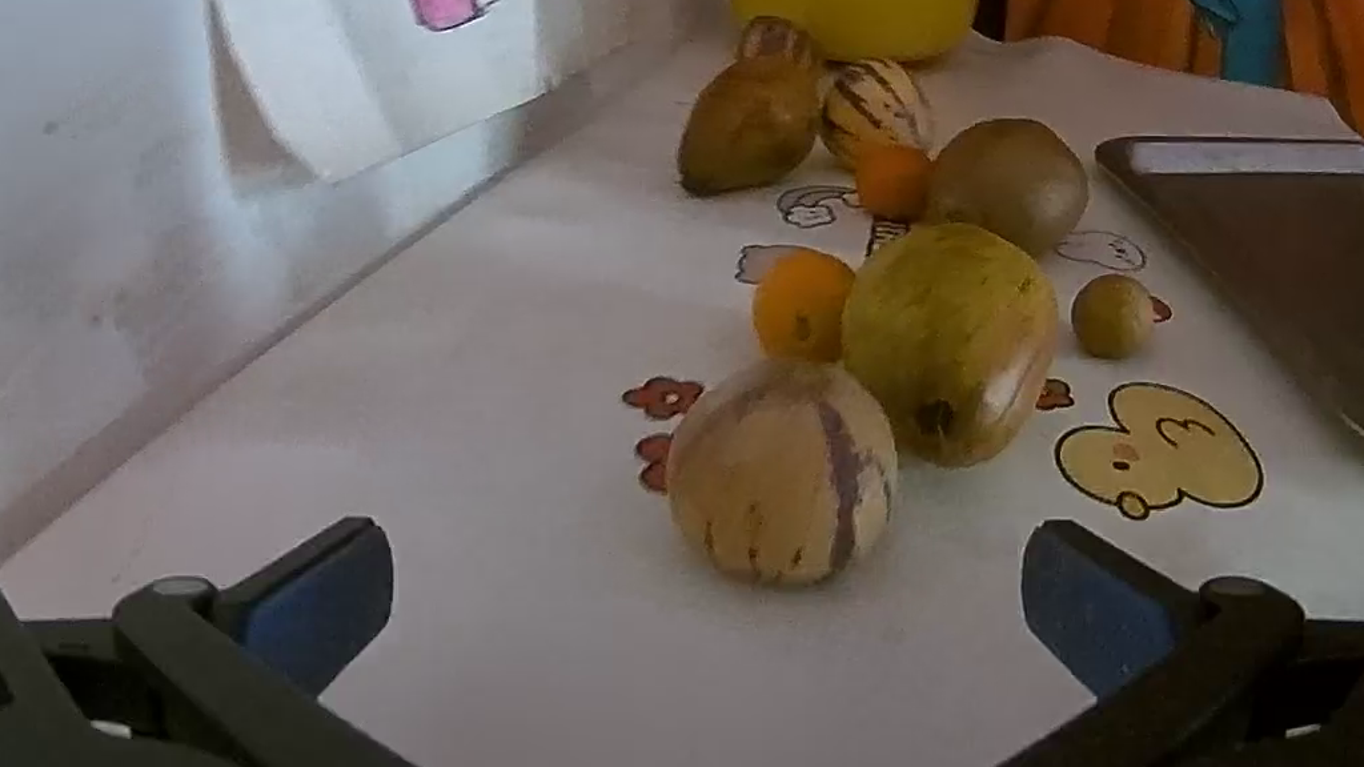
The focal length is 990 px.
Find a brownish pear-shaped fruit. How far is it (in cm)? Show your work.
Location: (749, 136)
Opposite edges: (685, 127), (817, 127)
Apparent size = 817 - 685 = 132 px
True size: about 5.6 cm
Depth = focal length * true size / apparent size = 990 * 5.6 / 132 = 42.0 cm
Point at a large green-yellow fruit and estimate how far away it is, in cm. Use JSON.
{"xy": [950, 340], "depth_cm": 21.7}
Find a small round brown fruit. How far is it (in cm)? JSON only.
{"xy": [1114, 314], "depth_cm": 28.5}
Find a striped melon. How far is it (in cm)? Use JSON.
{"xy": [782, 476], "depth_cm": 18.5}
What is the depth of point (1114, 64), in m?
0.689
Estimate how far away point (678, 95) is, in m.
0.557
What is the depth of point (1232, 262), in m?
0.364
